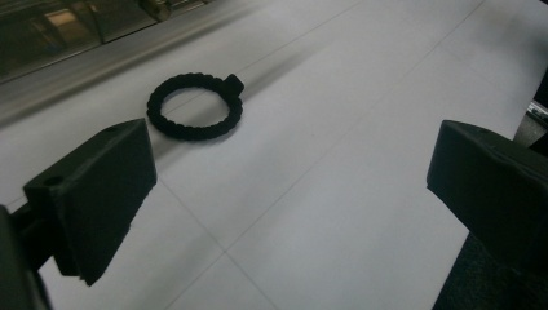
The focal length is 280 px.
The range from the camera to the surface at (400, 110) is 23.4 cm.
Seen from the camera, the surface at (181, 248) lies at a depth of 14.5 cm.
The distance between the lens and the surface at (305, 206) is 17.3 cm.
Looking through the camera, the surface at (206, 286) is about 13.9 cm away.
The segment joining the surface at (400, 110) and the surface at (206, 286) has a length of 19.8 cm.
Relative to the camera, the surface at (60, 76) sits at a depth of 18.1 cm.
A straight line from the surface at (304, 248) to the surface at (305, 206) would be 2.6 cm long.
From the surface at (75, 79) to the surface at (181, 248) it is 13.3 cm.
